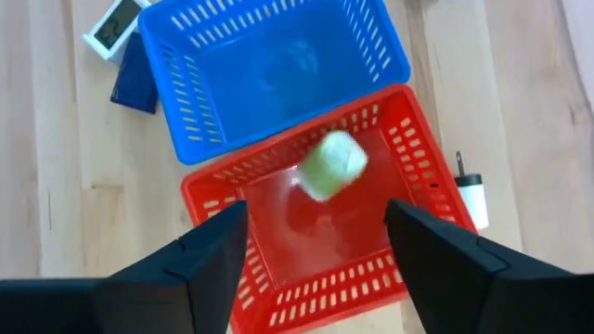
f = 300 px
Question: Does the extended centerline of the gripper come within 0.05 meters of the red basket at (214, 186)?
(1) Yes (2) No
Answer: (2) No

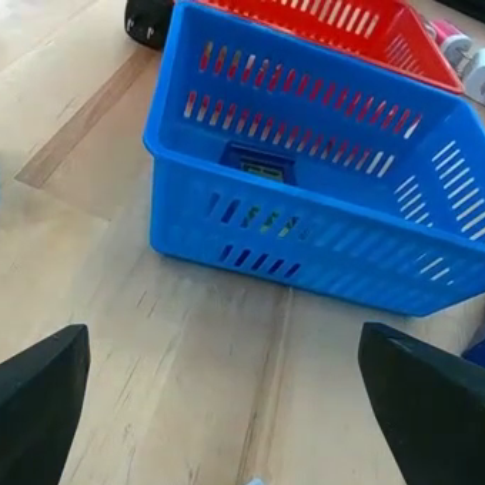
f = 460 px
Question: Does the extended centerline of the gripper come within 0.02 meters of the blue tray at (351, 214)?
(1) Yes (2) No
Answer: (2) No

